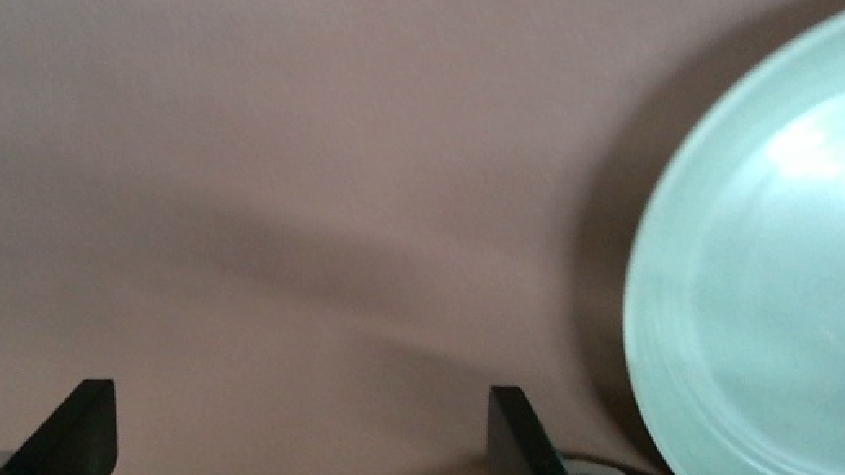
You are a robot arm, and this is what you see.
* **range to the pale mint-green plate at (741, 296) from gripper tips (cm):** 15.4
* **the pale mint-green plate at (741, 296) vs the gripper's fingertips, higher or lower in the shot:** higher
